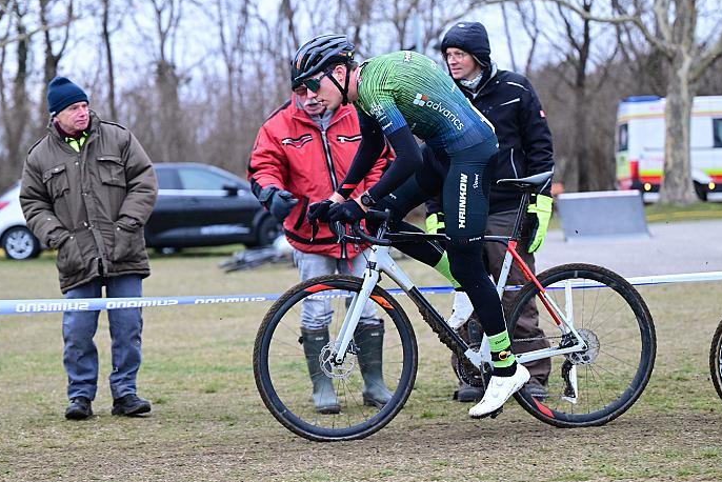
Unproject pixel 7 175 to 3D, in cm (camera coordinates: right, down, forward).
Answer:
(-971, -181, 3064)

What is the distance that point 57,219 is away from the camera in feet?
21.8

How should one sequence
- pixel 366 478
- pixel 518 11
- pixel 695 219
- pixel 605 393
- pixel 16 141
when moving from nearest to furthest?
pixel 366 478 < pixel 605 393 < pixel 695 219 < pixel 16 141 < pixel 518 11

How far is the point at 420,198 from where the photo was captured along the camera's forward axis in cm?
581

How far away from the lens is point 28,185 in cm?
668

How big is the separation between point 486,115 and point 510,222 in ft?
2.10

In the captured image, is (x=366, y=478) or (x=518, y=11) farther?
(x=518, y=11)

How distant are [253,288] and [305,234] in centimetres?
851

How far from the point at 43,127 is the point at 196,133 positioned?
755 centimetres

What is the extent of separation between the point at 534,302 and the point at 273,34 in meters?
33.8

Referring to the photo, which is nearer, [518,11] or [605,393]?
[605,393]

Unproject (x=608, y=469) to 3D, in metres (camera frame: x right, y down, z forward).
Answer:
(1.06, 0.98, 4.78)

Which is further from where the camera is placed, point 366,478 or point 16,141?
point 16,141

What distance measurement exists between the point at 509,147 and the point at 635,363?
1.42 meters

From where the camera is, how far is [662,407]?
615 centimetres

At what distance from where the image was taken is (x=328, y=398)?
6.05 metres

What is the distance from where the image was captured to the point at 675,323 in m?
9.80

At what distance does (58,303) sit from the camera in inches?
244

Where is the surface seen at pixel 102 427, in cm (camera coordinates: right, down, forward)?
(-144, 104, 621)

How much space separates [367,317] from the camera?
5.72 metres

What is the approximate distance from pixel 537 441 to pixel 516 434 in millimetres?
206

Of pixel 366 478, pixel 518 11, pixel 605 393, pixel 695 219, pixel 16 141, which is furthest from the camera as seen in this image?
pixel 518 11

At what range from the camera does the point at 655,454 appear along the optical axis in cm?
504
